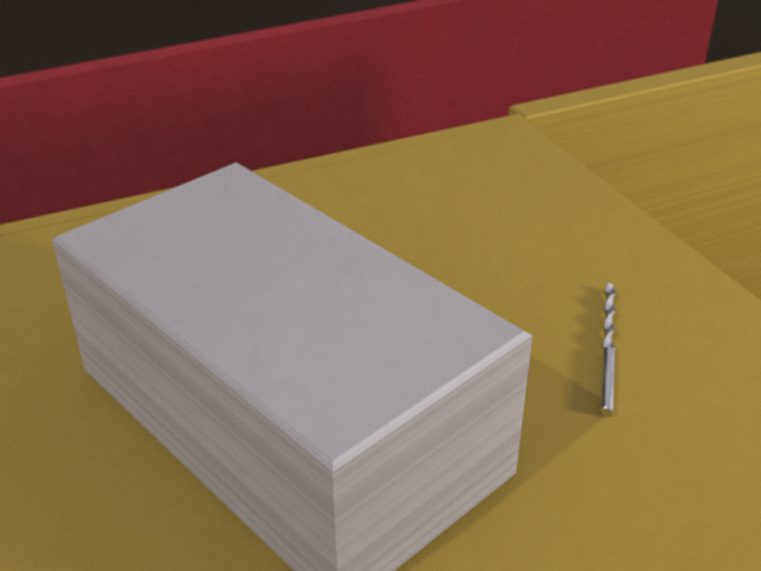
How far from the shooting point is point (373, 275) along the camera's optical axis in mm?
230

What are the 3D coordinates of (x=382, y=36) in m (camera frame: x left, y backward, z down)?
(-0.002, -0.900, -0.241)

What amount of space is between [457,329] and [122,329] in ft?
0.28

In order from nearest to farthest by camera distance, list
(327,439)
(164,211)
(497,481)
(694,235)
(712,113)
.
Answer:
1. (327,439)
2. (497,481)
3. (164,211)
4. (712,113)
5. (694,235)

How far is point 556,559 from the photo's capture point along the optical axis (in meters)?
0.22

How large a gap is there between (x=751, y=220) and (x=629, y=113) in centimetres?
13.2

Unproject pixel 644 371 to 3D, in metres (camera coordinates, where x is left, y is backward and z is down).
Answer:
(-0.078, -0.273, 0.025)

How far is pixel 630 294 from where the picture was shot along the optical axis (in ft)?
1.00

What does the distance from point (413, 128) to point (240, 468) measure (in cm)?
79.3

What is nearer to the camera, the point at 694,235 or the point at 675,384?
the point at 675,384

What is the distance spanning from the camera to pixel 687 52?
1109 millimetres

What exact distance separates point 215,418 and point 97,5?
2.47 m

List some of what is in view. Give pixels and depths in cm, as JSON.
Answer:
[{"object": "block", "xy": [298, 367], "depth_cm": 20.2}]

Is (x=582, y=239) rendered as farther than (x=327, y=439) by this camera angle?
Yes

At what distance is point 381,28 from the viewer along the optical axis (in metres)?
0.90

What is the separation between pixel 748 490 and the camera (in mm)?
236

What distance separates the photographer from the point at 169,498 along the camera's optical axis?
0.23m

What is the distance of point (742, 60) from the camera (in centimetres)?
46.1
